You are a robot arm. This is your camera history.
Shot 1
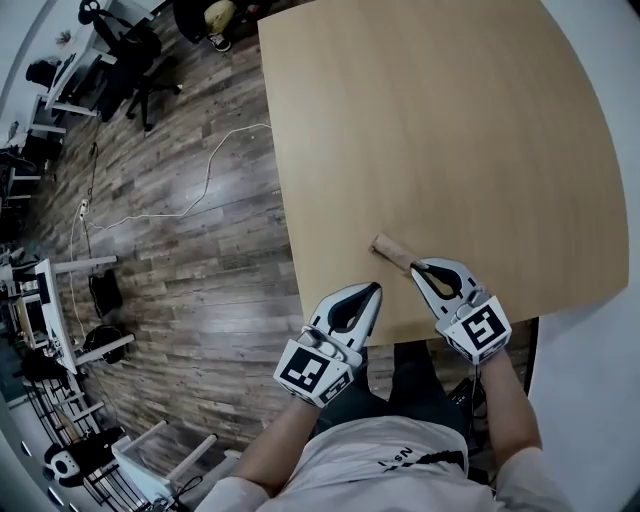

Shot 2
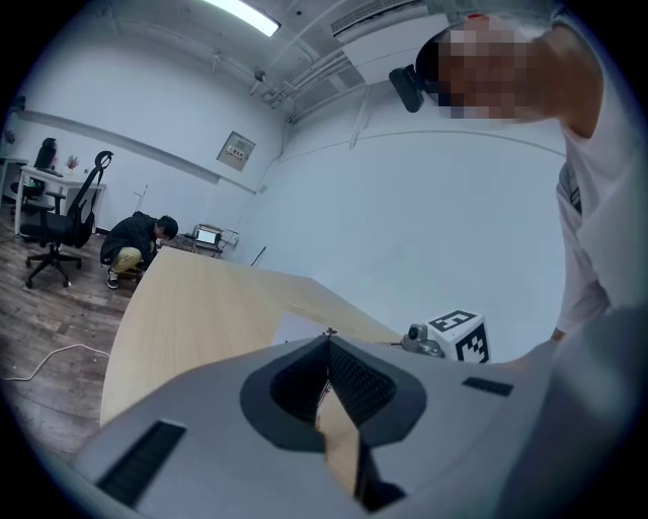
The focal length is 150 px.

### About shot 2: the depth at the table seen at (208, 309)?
0.4 meters

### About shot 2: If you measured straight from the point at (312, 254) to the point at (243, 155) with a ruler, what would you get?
2.3 meters

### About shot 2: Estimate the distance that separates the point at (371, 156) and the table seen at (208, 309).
1.5 meters

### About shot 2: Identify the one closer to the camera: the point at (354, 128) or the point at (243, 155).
The point at (354, 128)

